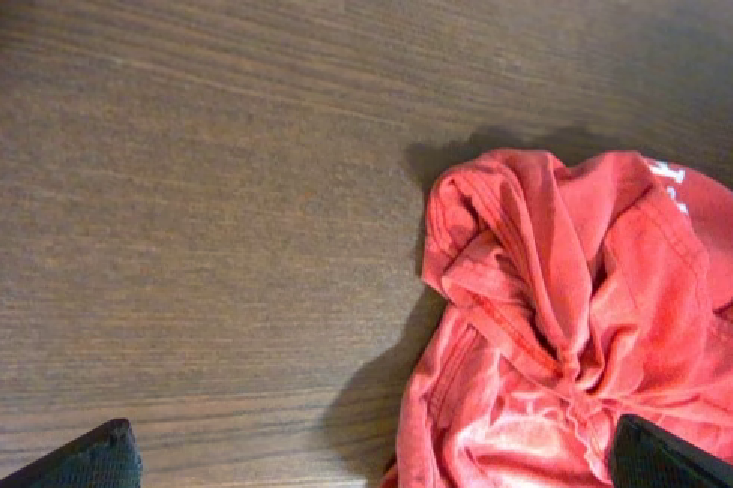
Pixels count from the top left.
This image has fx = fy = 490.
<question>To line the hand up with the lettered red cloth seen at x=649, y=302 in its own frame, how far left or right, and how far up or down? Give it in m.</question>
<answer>0.160 m to the right; 0.069 m down</answer>
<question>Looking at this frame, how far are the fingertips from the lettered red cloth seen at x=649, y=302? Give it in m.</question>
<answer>0.248 m</answer>
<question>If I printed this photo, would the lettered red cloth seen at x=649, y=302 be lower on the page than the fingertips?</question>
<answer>no</answer>
